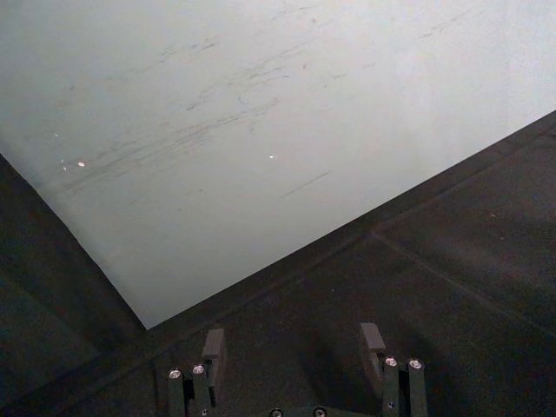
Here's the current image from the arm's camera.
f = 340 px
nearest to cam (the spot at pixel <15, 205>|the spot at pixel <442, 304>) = The spot at pixel <442, 304>
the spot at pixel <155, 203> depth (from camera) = 68 cm
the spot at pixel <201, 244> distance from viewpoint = 73 cm
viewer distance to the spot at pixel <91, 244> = 66 cm
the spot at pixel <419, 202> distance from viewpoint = 43 cm
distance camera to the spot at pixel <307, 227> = 80 cm
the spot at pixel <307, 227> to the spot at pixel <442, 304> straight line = 51 cm
